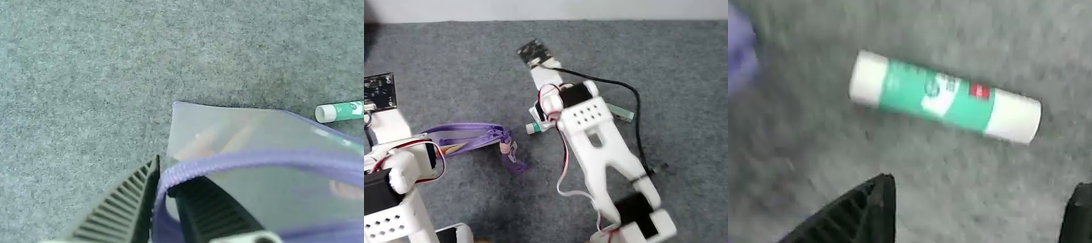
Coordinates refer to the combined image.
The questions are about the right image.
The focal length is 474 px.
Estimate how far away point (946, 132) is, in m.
0.22
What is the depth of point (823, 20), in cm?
22.3
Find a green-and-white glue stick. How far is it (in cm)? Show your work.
Location: (945, 97)
Edge pixels: (851, 73), (1038, 126)
Apparent size = sqrt((1038 - 851)^2 + (126 - 73)^2) = 194 px
Actual size ≈ 8.7 cm
Distance = focal length * actual size / apparent size = 474 * 8.7 / 194 = 21.3 cm
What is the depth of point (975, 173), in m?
0.23
